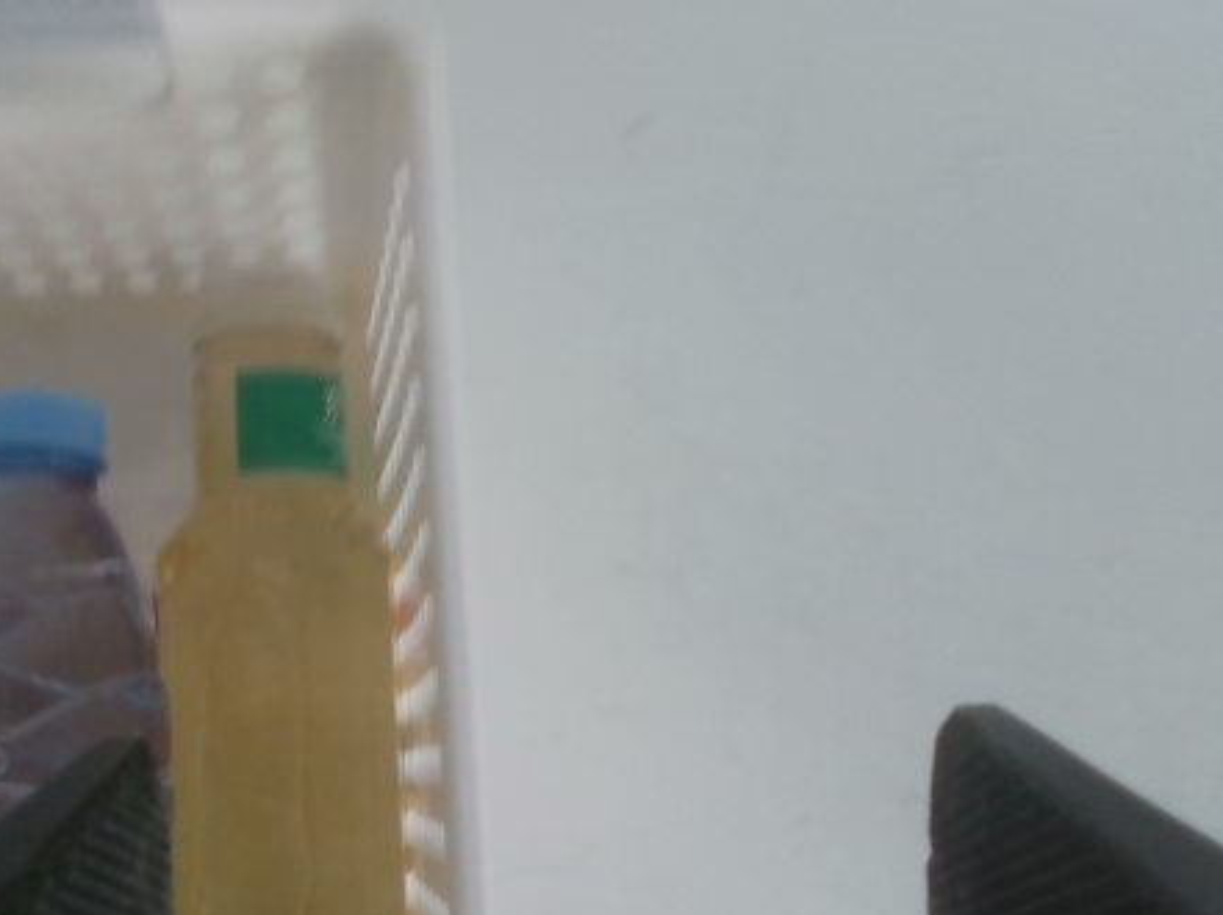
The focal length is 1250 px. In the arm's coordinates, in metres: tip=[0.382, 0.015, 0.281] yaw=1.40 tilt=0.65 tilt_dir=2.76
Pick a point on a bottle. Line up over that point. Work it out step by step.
Bottle: pixel (20, 675)
Spot straight below the gripper: (407, 843)
Error right in the picture ≈ -0.088 m
Error up in the picture ≈ 0.036 m
Picture right, in the arm's axes = (cos(yaw), sin(yaw)) = (cos(1.40), sin(1.40)) = (0.170, 0.985)
Picture up, in the arm's axes = (-sin(yaw), cos(yaw)) = (-0.985, 0.170)
Move = error right × picture right + error up × picture up = -0.088 × (0.170, 0.985) + 0.036 × (-0.985, 0.170) = (-0.050, -0.081) m
New position = tip + move = (0.382, 0.015) + (-0.050, -0.081) = (0.332, -0.066) m
Distance to move = √((-0.050)² + (-0.081)²) = 0.095 m
Lined up to begin with (within 0.02 m)? 0.095 ≥ 0.02, so no
